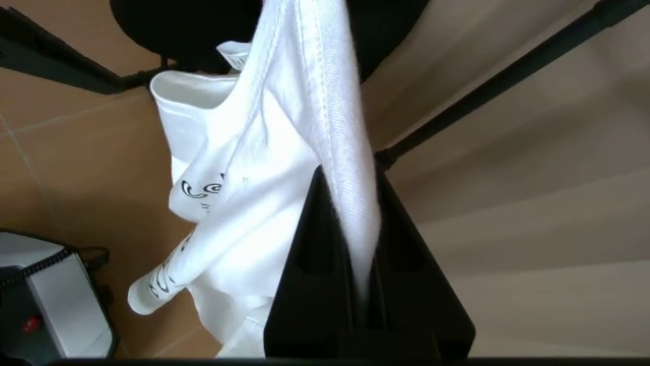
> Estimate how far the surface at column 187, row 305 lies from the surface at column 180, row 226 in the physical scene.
26 centimetres
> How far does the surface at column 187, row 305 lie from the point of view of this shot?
106 centimetres
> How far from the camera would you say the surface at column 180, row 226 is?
111 centimetres
